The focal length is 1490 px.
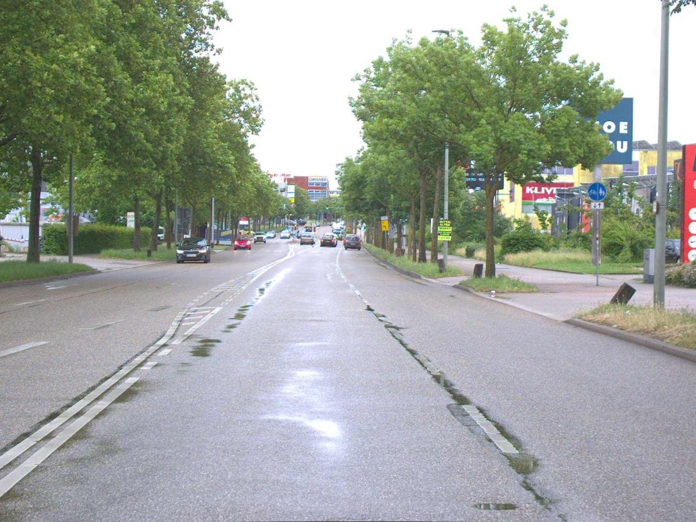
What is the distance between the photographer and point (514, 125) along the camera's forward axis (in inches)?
1703

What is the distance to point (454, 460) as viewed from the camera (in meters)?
10.3

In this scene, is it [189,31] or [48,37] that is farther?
[189,31]

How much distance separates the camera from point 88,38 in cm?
4278

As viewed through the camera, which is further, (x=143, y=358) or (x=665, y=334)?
(x=665, y=334)

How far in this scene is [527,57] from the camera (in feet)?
141

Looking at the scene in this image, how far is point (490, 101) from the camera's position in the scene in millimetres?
48320

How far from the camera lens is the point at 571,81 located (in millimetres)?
43623

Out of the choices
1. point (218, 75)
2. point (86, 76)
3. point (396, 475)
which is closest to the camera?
point (396, 475)

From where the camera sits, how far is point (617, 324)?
2437 cm

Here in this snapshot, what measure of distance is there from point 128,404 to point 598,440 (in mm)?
4386

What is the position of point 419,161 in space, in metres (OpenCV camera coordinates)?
(3.61, -5.00, 75.39)

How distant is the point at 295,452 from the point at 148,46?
41.9 m

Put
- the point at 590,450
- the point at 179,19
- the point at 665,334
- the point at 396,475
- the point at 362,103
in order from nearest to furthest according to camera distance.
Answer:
1. the point at 396,475
2. the point at 590,450
3. the point at 665,334
4. the point at 179,19
5. the point at 362,103

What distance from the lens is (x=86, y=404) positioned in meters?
13.4

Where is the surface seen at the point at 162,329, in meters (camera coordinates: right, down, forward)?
(-2.94, 1.09, 23.65)

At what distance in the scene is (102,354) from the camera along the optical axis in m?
18.9

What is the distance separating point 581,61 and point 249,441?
34.2 meters

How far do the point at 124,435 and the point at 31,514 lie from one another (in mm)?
3222

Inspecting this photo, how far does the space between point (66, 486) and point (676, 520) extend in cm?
359

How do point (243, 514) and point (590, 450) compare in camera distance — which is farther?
point (590, 450)

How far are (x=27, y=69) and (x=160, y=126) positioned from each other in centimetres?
1033

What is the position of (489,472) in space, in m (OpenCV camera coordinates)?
(0.91, 1.36, 9.66)
